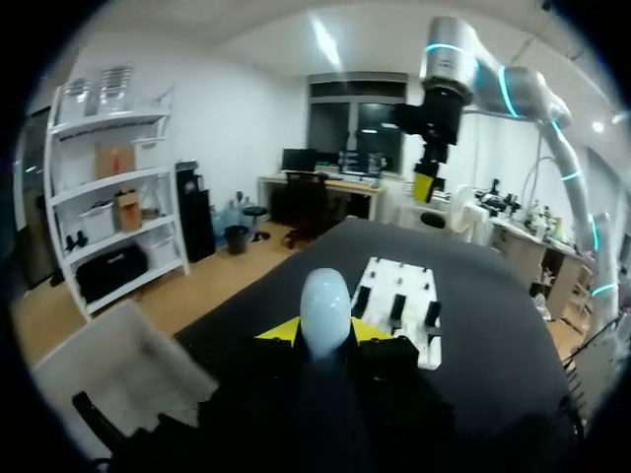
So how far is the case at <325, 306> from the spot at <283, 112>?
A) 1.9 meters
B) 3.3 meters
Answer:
B)
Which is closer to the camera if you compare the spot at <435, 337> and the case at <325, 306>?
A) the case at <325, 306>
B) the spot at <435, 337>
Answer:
A)
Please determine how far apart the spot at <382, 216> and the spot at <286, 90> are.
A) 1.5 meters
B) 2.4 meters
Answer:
B)
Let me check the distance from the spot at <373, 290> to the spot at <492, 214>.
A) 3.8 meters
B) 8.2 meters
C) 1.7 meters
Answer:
C)
